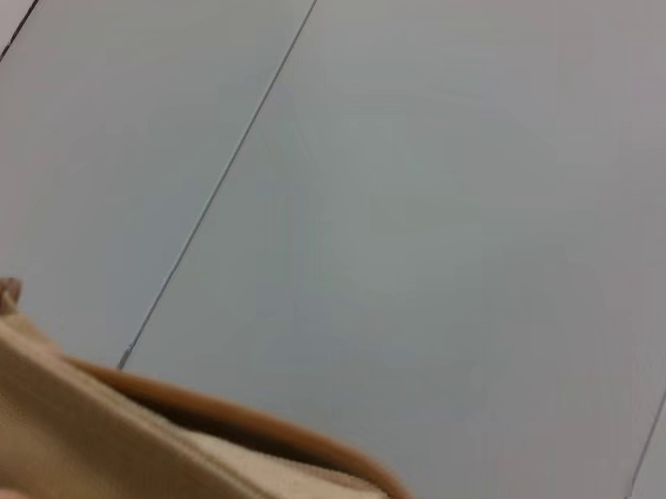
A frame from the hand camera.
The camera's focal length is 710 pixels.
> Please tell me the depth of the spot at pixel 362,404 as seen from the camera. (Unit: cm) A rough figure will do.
52 cm
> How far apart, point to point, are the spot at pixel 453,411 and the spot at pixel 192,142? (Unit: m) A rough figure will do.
0.36 m
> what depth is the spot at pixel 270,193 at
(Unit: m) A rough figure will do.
0.62 m
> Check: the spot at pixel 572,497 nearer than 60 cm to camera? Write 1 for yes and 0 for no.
1
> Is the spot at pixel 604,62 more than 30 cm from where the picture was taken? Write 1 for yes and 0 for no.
1
